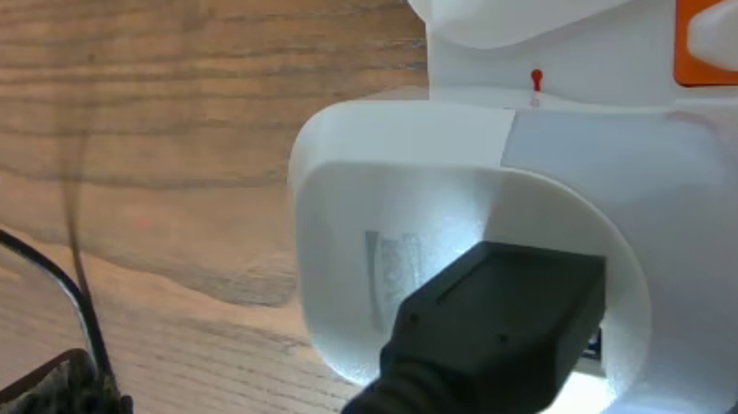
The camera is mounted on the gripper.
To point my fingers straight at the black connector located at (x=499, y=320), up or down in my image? up
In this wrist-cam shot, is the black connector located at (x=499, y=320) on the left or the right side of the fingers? right
